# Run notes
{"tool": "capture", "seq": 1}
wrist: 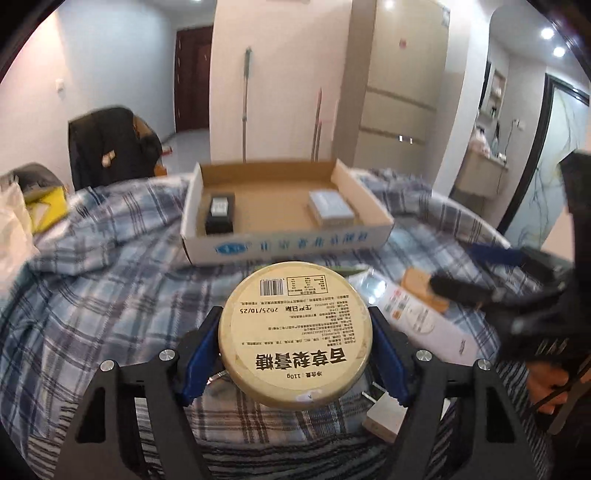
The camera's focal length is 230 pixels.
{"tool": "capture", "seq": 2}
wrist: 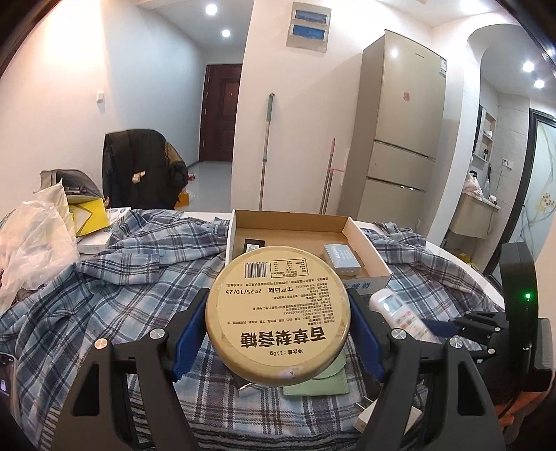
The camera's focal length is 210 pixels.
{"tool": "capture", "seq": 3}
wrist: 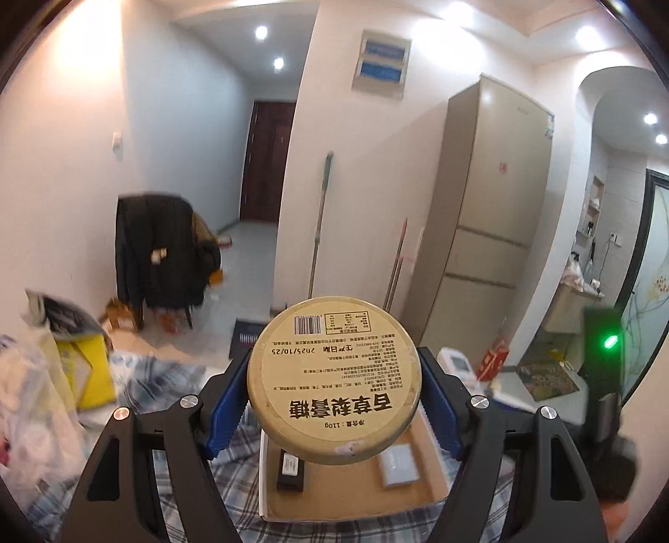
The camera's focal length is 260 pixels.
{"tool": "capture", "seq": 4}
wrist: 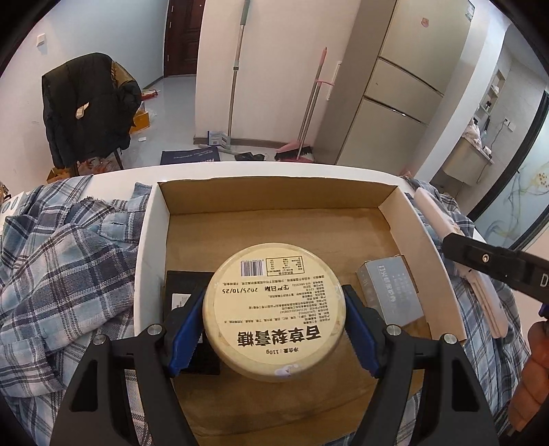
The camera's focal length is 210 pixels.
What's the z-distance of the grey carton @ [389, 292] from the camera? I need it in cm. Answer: 14.7
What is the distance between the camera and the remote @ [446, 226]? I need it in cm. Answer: 11.5
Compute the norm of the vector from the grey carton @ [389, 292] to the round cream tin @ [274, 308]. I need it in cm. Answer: 11.2
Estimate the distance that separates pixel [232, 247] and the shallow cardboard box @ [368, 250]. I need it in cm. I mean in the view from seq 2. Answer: 23.3
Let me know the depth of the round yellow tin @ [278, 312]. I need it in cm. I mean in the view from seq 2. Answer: 8.6
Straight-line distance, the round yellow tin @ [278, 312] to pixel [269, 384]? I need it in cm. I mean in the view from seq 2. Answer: 3.2
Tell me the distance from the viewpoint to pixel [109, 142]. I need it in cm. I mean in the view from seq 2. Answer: 96.9
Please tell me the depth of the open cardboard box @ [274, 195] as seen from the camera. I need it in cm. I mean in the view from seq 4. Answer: 17.7
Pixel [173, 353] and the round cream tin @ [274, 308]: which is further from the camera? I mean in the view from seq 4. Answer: round cream tin @ [274, 308]
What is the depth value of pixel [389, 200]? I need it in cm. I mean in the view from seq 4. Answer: 20.9
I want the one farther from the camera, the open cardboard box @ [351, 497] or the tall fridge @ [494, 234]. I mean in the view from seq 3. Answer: tall fridge
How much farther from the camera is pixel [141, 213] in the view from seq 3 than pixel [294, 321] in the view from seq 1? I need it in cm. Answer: 92.4
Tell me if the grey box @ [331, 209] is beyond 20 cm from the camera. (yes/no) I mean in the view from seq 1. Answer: yes
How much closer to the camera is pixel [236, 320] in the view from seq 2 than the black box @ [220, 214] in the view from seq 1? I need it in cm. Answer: 17.7
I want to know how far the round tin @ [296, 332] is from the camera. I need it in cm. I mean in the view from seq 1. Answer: 8.6
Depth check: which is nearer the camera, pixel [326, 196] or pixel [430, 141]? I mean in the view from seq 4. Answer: pixel [326, 196]
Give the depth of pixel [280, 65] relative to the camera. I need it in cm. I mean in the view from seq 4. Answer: 103.4
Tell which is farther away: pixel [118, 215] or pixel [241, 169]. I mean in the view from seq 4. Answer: pixel [241, 169]
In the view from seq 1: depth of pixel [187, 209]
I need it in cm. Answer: 22.3
